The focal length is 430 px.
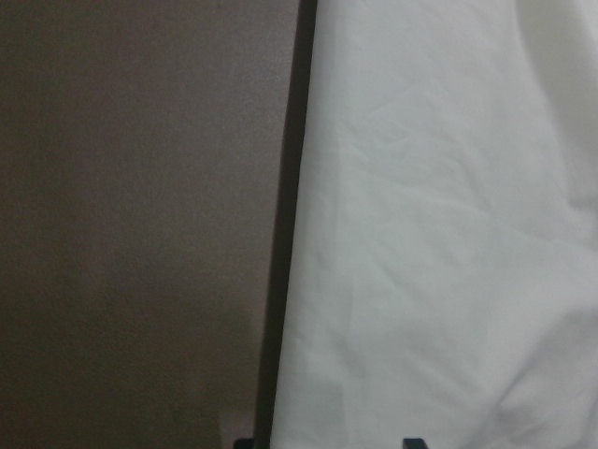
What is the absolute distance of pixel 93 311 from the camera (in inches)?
5.23

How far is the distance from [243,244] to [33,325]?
70 mm

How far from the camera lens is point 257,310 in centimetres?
16.1

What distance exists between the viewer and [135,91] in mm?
147

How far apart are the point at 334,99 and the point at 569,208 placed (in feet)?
0.612

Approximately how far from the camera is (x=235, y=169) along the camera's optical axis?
163 millimetres

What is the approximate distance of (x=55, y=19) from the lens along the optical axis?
0.448ft

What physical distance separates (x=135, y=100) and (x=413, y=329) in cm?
14.6

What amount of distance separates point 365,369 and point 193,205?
0.098 m

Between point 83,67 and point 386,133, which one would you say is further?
point 386,133

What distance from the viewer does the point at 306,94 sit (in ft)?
0.606

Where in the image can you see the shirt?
(440, 234)

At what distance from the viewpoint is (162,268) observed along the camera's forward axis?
0.475ft

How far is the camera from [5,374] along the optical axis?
11.9 centimetres

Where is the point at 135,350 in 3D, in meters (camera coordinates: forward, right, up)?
(0.138, -0.052, -0.039)

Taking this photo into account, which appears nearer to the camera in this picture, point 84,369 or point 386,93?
point 84,369

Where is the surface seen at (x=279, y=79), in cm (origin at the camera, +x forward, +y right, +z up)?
(17.9, -0.8, 6.0)

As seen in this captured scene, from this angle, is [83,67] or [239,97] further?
[239,97]
